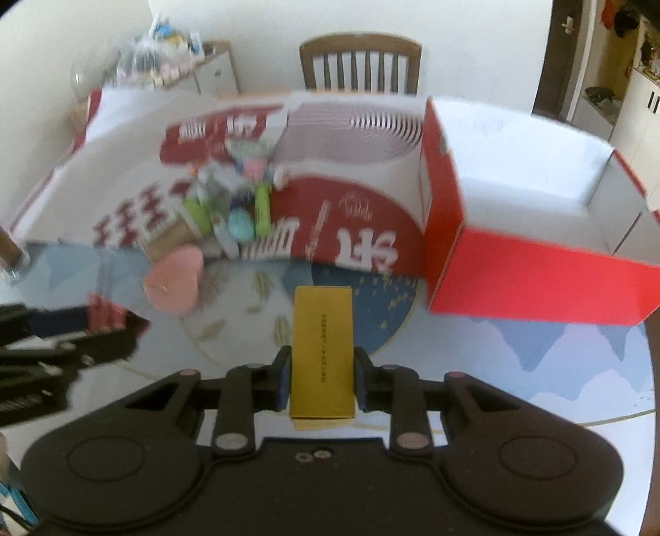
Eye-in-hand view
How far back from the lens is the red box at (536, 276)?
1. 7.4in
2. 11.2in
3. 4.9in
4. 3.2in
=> 1
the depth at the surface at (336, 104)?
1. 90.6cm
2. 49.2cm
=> 2
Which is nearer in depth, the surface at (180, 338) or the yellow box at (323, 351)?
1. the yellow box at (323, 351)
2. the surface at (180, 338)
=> 1
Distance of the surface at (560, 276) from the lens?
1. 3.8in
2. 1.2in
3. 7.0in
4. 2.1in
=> 3
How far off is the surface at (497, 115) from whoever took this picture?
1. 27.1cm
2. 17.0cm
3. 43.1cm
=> 1
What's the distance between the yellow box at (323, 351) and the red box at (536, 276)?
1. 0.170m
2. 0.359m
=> 1
